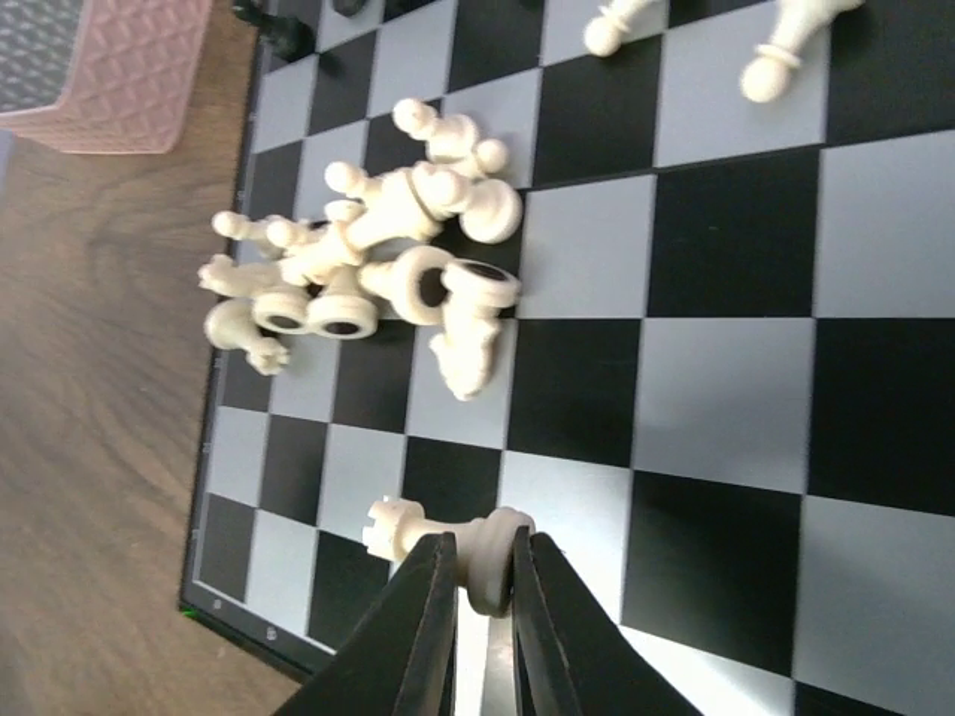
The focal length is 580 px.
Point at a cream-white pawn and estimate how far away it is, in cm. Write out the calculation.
Location: (230, 328)
Edges: (215, 306), (272, 374)
Size in the image = √((272 − 215)² + (374 − 306)²) = 89 px
Real size ≈ 3.1 cm
Distance from the camera = focal length × real size / size in the image = 580 × 3.1 / 89 = 20.2 cm
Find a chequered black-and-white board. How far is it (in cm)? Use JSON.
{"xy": [718, 406], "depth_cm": 11.2}
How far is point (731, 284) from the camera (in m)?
0.113
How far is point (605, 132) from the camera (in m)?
0.134
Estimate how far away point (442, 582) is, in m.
0.077
